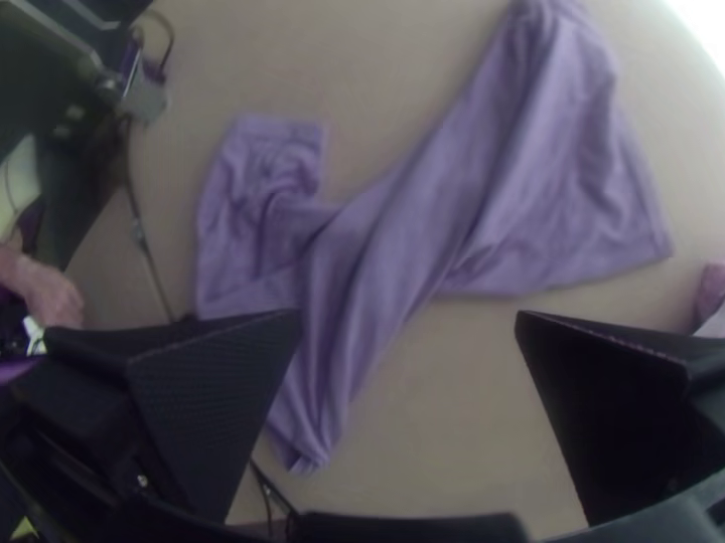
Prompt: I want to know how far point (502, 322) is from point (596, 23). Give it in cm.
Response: 34.4 centimetres

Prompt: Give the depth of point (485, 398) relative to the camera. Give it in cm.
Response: 29.3 centimetres

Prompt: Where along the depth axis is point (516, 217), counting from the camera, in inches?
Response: 11.0 inches

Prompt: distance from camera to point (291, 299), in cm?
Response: 33.8 centimetres

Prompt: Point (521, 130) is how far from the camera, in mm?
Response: 272 millimetres

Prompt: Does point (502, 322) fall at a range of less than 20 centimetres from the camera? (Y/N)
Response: N

